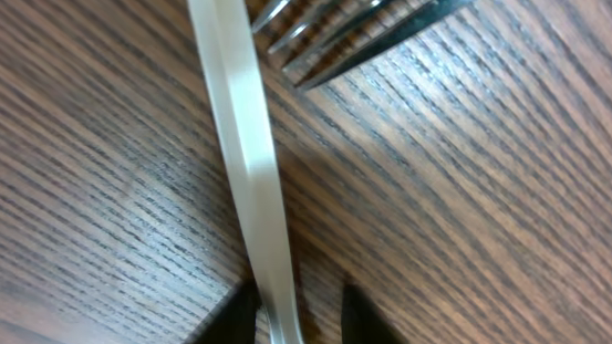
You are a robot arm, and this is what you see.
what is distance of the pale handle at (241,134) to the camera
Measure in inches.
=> approximately 3.0 in
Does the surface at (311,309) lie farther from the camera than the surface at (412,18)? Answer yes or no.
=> yes
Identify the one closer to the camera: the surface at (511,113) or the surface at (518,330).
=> the surface at (511,113)
